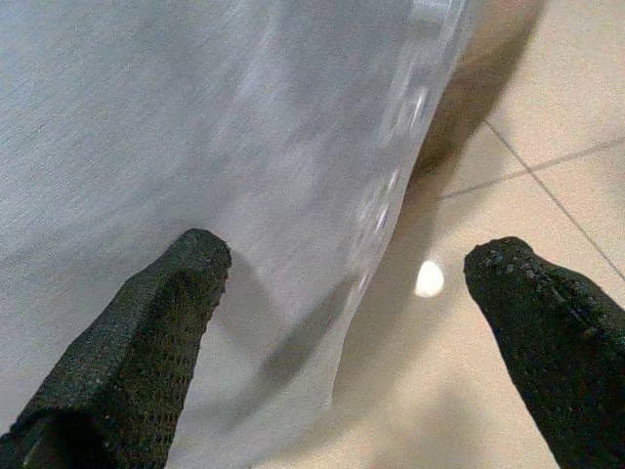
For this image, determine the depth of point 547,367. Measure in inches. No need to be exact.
Close to 3 in.
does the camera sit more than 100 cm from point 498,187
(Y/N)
N.
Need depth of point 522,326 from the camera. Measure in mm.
Somewhere near 82 mm.
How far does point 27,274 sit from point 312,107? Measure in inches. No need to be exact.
~3 in
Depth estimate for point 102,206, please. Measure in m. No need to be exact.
Close to 0.09 m.
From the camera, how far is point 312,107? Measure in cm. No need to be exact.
11 cm from the camera.
